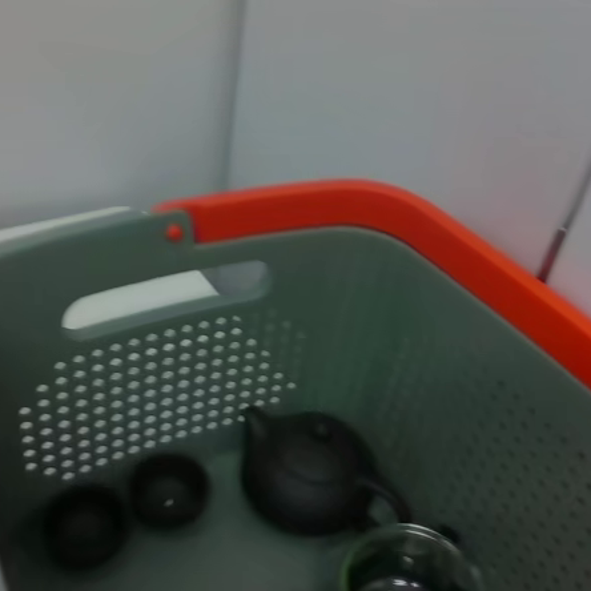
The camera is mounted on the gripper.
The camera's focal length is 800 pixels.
Let's figure out how wide the dark teapot is. Use inches.
3.1 inches, roughly.
I want to know how far the dark teapot is from the camera. Use inches.
Depth: 17.7 inches.
